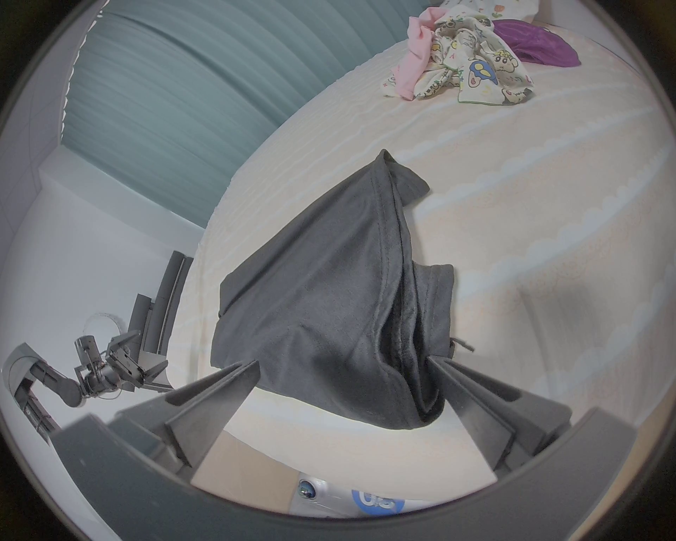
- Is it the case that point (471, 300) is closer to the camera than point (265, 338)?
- Yes.
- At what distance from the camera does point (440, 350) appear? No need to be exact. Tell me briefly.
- Looks like 91 mm.
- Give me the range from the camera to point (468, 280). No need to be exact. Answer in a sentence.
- I'd estimate 105 mm.
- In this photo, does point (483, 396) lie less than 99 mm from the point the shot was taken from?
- Yes.
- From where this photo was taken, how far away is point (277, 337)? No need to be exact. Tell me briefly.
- About 150 mm from the camera.
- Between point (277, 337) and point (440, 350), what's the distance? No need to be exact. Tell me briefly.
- About 126 mm, straight-line.
